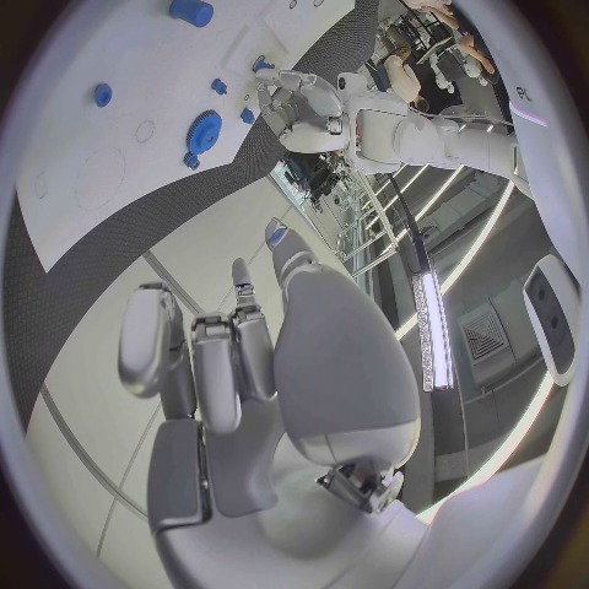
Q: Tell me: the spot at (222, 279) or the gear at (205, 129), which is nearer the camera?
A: The gear at (205, 129) sits closer.
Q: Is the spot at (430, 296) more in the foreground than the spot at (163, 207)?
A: nope
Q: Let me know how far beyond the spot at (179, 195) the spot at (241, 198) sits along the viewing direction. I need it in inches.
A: 35.3 inches, approximately.
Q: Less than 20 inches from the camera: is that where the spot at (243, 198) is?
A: nope
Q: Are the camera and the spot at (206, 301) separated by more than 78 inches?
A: nope
